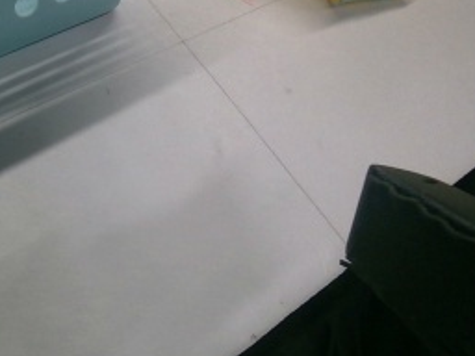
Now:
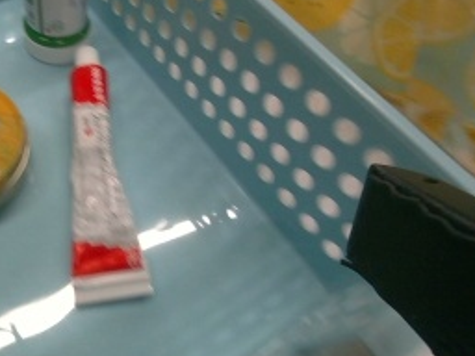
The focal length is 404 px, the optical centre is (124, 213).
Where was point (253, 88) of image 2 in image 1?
out of view
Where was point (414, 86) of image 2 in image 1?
out of view
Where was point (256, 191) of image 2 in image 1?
out of view
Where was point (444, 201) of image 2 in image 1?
on the gripper
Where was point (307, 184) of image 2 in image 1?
out of view
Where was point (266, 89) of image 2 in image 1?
out of view
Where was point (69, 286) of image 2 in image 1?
out of view
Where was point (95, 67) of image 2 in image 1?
out of view
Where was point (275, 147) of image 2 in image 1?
out of view
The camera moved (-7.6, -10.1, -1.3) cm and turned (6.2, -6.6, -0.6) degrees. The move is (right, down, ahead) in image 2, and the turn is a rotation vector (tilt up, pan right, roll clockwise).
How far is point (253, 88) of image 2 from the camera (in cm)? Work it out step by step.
Match in image 1: out of view, so can't triangulate
Depth by eye ≈ 17.2 cm
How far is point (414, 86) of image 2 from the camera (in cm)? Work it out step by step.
Match in image 1: out of view, so can't triangulate
Depth by eye ≈ 21.2 cm
